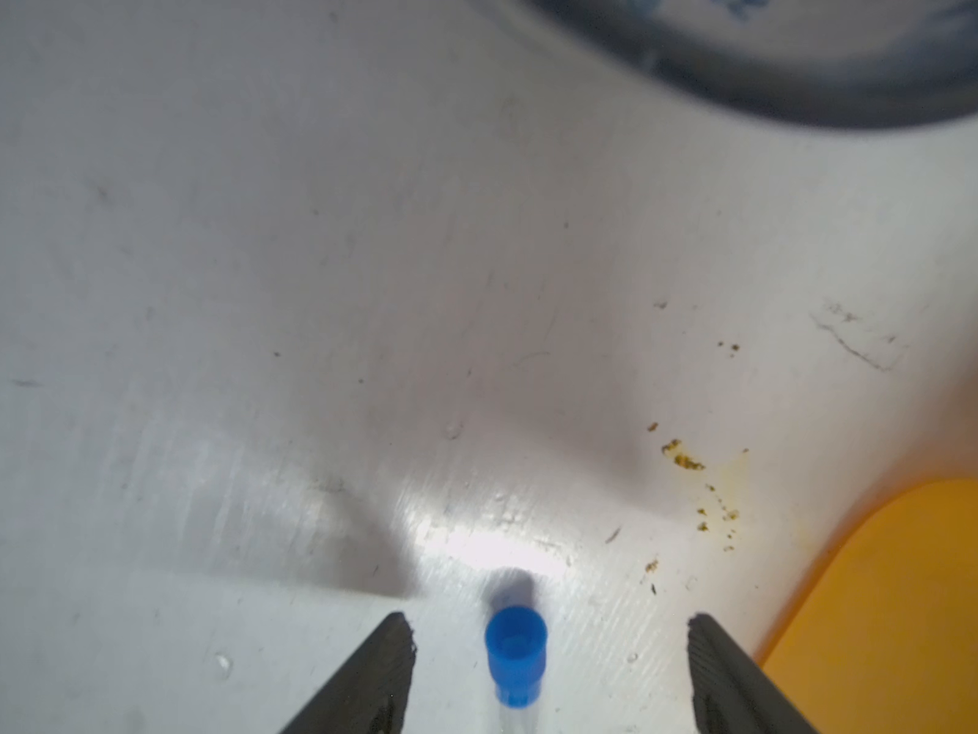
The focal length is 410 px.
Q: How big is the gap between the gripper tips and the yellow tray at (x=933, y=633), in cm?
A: Around 10.7 cm
